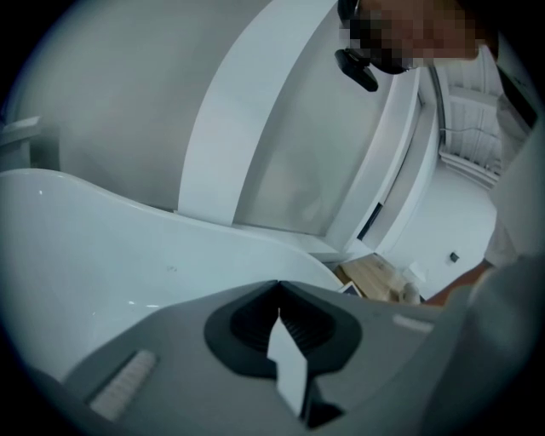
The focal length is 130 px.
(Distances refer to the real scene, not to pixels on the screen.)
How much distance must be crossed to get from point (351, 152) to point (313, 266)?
78.4 centimetres

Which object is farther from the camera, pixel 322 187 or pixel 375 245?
pixel 375 245

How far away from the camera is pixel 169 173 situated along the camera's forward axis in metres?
0.442

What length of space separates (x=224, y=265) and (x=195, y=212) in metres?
0.233

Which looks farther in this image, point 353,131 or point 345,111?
point 353,131

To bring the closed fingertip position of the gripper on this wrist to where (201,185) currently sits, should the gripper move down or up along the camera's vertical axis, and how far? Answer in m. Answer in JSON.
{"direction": "up", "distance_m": 0.159}

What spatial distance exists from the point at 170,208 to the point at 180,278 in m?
0.330

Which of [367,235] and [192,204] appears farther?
[367,235]

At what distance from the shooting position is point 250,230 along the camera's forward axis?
0.707 m

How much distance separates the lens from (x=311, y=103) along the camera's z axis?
0.508 meters

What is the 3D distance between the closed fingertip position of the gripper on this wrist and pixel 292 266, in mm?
476

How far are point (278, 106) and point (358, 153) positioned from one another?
0.662 m

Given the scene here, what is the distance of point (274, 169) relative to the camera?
62.8cm

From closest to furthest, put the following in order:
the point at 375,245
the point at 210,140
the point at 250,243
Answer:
the point at 210,140
the point at 250,243
the point at 375,245

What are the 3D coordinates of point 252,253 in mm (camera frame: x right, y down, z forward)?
(-91, 147, 510)

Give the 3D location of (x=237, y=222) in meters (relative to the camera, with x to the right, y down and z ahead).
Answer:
(-0.210, 0.028, 0.696)

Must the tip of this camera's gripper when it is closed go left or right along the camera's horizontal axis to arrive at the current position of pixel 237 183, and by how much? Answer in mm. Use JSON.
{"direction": "left", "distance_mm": 138}

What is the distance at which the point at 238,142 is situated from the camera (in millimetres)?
360

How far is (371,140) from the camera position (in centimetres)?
76.9

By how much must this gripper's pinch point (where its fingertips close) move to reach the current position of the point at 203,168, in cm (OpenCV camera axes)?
(-23.0, -20.8, 24.8)

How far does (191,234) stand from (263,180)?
41.5 cm

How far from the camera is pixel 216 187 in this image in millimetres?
404

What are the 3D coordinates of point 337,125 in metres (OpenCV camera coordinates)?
(0.370, -0.545, 0.619)

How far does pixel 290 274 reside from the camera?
1.791ft

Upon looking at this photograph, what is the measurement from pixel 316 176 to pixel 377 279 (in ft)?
2.213

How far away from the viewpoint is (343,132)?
0.655 metres

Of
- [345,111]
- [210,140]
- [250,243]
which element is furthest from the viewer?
[345,111]
